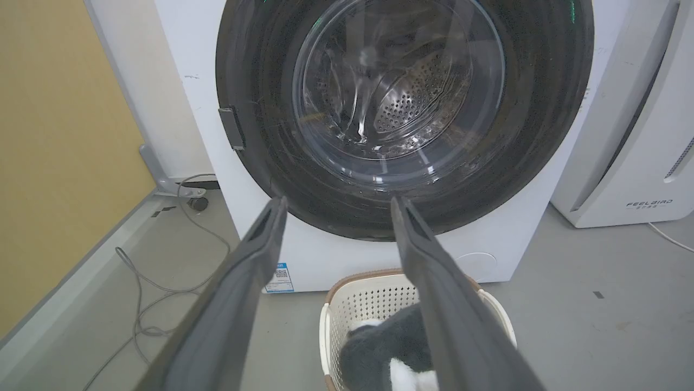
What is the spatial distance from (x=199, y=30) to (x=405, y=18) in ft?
0.89

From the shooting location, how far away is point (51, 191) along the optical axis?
66.0 centimetres

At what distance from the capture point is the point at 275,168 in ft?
1.37

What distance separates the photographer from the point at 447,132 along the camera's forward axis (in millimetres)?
465

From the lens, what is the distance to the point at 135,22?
2.501 feet

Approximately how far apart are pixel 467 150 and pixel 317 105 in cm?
25.7

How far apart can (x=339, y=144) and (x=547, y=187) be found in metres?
0.39

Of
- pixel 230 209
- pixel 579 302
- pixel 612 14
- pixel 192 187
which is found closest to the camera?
pixel 612 14

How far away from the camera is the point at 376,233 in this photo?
1.574 feet

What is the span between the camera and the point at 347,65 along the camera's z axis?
398 millimetres

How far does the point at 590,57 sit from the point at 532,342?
54.9 cm

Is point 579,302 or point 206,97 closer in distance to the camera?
point 206,97

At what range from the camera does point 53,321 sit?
652mm

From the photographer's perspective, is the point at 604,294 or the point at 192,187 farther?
the point at 192,187

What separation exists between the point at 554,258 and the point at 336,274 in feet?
1.99

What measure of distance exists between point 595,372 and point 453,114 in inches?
22.54

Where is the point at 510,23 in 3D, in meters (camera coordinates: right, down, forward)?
(0.209, -0.208, 0.318)

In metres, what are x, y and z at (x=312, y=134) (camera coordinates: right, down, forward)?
(-0.051, -0.092, 0.439)

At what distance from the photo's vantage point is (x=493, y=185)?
42.4 cm

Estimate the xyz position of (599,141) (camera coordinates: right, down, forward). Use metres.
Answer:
(0.675, -0.128, 0.661)

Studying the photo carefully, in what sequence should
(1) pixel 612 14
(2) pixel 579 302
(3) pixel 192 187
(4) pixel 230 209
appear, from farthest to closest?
(3) pixel 192 187 > (2) pixel 579 302 > (4) pixel 230 209 > (1) pixel 612 14

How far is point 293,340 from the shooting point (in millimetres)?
585

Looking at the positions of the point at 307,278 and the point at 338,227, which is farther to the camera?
the point at 307,278
